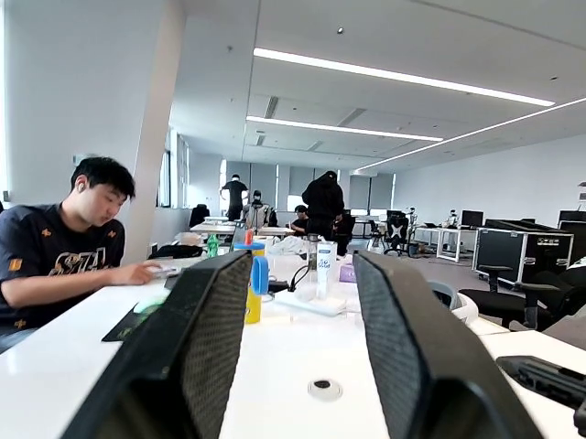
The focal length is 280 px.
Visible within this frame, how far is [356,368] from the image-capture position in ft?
1.716

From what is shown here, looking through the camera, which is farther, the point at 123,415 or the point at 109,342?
the point at 109,342

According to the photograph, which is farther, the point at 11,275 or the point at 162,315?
the point at 11,275

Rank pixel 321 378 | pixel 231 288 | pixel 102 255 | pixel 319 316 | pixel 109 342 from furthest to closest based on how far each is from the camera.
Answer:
pixel 102 255 → pixel 319 316 → pixel 109 342 → pixel 321 378 → pixel 231 288

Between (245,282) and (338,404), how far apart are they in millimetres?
414

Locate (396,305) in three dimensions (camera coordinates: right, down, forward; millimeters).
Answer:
(22, 15, 63)

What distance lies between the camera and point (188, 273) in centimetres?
7.2

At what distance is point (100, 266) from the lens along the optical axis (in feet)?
3.709

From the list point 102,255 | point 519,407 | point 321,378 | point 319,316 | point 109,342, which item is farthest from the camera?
point 102,255

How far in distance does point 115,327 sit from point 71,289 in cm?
41.4

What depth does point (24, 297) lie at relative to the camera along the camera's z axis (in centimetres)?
85.0

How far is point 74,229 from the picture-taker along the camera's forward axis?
1041 millimetres

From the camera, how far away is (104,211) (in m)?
1.016

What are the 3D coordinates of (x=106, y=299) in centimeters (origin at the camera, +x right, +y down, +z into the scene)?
(-59.2, 18.4, 85.6)

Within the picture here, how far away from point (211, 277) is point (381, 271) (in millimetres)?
43

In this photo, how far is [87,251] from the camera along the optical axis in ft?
3.551

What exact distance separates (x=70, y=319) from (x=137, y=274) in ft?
1.070

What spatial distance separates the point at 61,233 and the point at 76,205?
0.380 feet

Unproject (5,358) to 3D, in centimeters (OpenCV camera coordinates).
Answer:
(-54.7, 22.1, 50.6)

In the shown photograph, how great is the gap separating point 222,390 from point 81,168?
1.211 meters

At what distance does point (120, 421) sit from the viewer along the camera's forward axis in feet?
0.156

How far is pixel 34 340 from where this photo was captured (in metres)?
0.582

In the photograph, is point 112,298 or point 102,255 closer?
point 112,298
